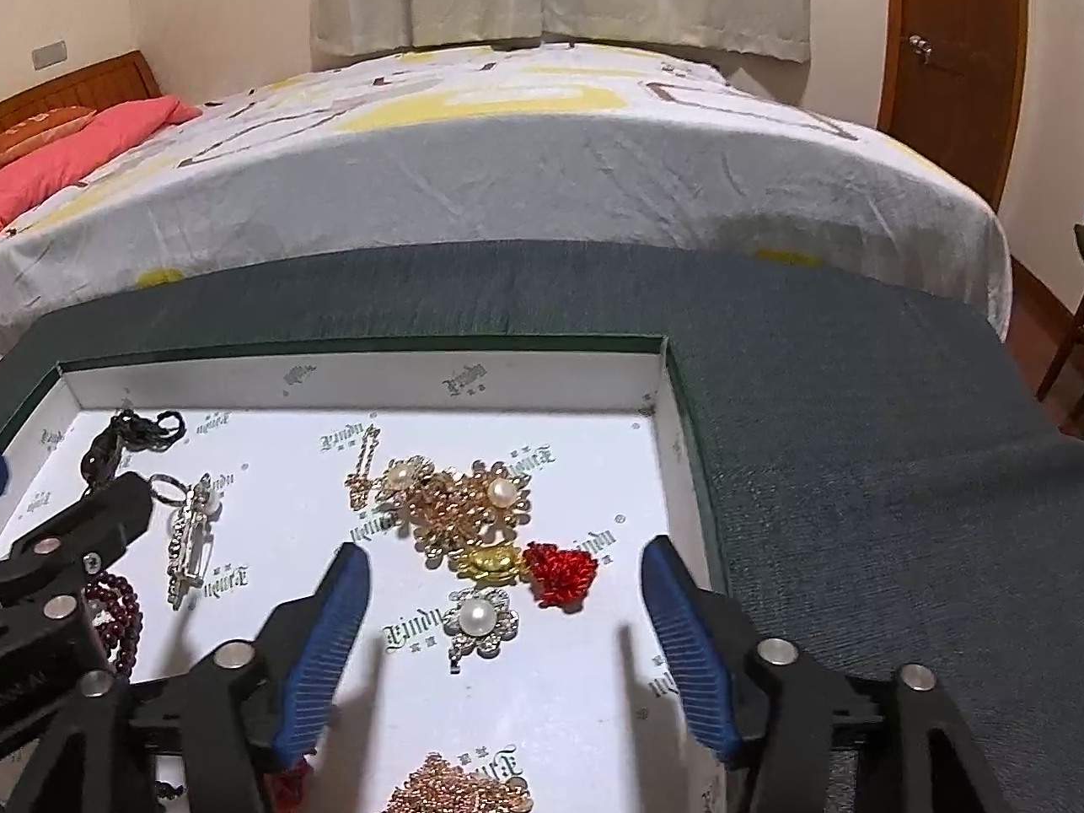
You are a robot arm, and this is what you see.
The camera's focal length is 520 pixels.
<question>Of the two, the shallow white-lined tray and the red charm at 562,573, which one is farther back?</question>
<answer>red charm</answer>
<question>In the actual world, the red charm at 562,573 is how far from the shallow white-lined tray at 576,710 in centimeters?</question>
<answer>4.1</answer>
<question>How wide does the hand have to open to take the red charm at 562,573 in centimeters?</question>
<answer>1.9</answer>
